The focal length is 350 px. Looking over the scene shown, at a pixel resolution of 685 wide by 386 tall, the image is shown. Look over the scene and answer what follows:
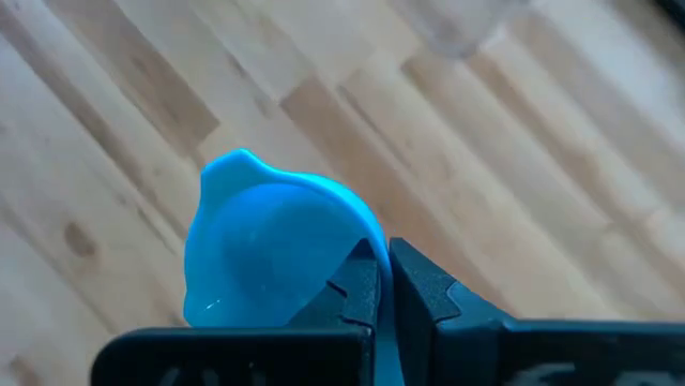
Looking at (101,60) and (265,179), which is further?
(101,60)

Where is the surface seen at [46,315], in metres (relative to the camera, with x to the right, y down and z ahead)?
(-0.250, 0.100, 0.284)

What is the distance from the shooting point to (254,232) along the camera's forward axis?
0.386 ft

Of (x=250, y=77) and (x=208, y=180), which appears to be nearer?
(x=208, y=180)

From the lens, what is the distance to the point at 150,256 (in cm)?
28.3

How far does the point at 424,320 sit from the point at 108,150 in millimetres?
312

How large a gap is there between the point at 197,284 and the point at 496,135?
0.250 metres

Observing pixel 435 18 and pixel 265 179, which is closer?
pixel 265 179

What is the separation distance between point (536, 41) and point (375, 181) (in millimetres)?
174

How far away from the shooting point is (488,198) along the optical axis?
0.279 meters

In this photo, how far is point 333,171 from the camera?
281 mm

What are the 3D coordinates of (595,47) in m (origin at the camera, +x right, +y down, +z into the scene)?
(0.200, -0.118, 0.278)

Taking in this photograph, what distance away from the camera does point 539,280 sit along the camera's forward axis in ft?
0.909

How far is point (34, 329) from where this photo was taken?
28.4 centimetres

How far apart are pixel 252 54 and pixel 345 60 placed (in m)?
0.077

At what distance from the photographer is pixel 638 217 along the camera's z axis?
27.6 centimetres

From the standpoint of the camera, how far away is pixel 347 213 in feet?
0.346

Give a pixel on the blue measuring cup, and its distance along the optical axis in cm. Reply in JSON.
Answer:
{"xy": [268, 252], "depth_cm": 12.0}
